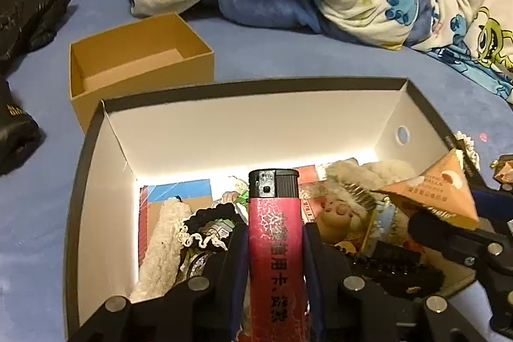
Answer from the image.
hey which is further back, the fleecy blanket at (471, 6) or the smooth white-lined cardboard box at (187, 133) The fleecy blanket
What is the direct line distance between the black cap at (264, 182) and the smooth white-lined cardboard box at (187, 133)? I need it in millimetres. 158 mm
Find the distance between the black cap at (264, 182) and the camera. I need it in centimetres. 11.7 cm
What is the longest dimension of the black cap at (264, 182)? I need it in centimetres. 2.0 cm
